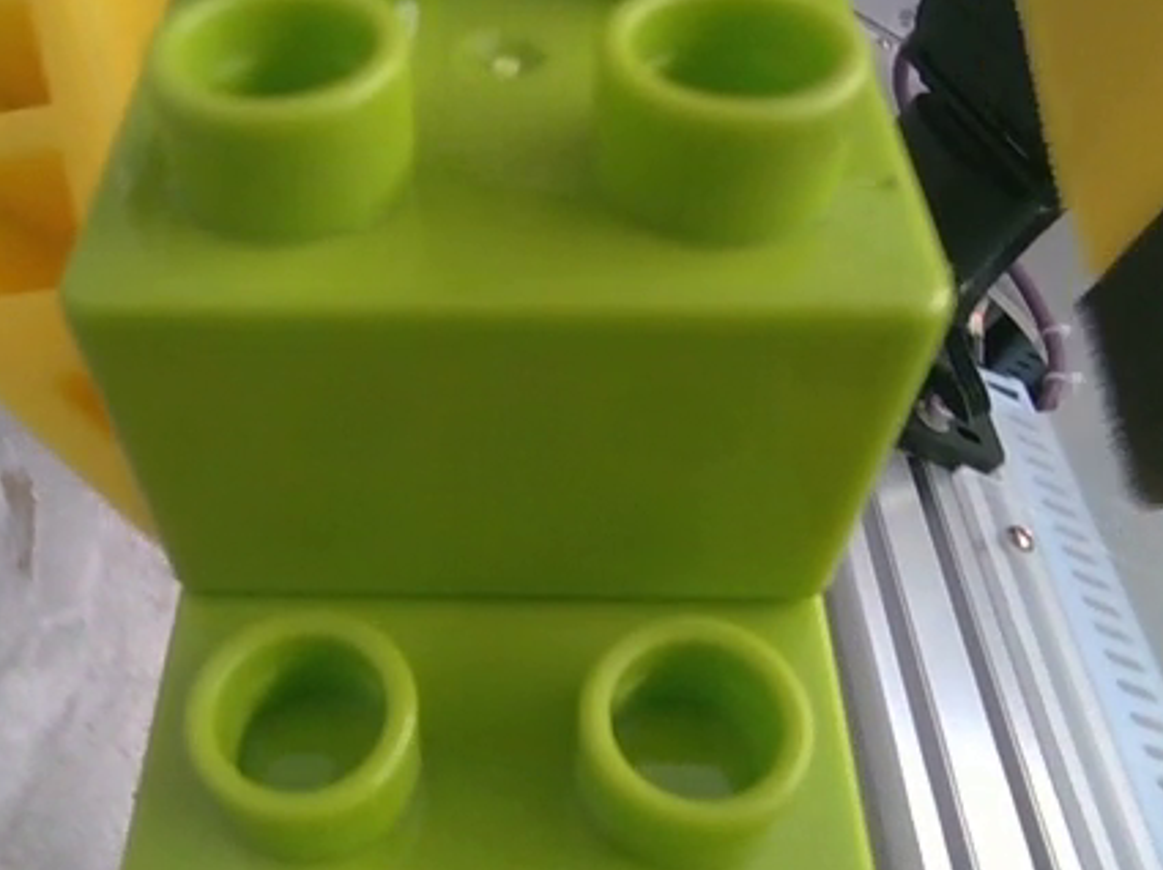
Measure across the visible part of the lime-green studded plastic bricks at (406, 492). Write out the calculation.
Actual size: about 3.4 cm
Opposite edges: (146, 492), (866, 492)
Size in the image = 866 - 146 = 720 px
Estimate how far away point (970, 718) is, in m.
0.297
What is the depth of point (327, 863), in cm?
4.8
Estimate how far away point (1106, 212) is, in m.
0.085
